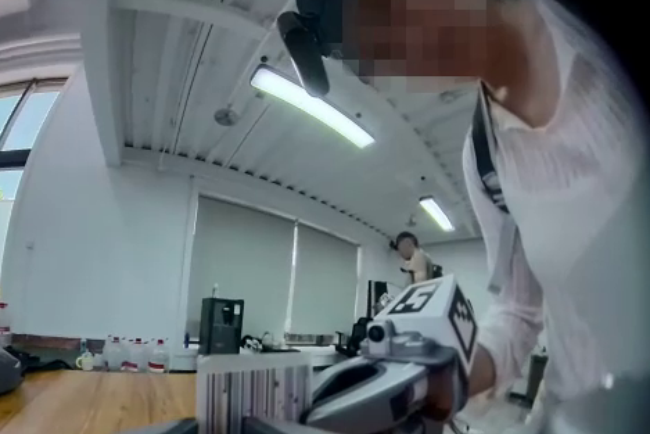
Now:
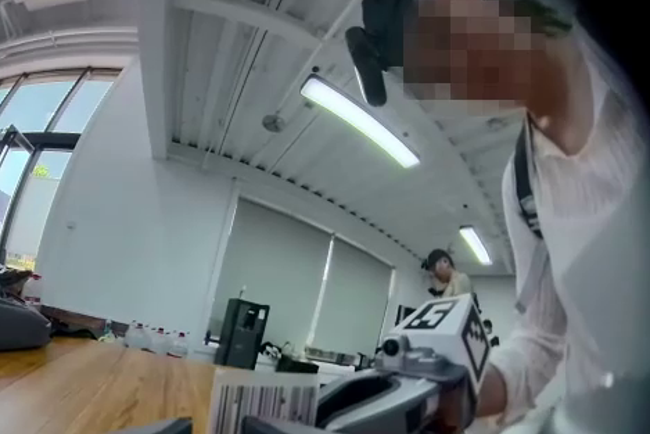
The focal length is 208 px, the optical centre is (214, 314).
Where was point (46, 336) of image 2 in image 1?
[17, 377]
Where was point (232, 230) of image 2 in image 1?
[196, 229]
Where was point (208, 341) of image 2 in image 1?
[188, 344]
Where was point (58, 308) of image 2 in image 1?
[30, 334]
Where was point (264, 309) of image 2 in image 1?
[238, 304]
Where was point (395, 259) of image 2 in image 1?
[360, 237]
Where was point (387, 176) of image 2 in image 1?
[344, 158]
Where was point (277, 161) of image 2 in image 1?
[233, 155]
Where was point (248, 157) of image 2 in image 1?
[204, 154]
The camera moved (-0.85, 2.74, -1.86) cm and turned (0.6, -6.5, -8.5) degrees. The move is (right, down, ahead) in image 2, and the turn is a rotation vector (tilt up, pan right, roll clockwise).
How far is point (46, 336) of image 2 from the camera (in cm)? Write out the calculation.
In image 1: (17, 377)
Lens distortion: too large to triangulate
Estimated depth ≈ 40.5 cm
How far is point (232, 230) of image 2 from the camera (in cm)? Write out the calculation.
In image 1: (196, 229)
Lens distortion: small
Corrected for the turn = (196, 229) rotated by (-0.6, 6.5, 8.5) degrees = (232, 232)
Disparity in y = 232 − 230 = 2 px, too small to triangulate
Estimated depth ≈ 279.7 cm
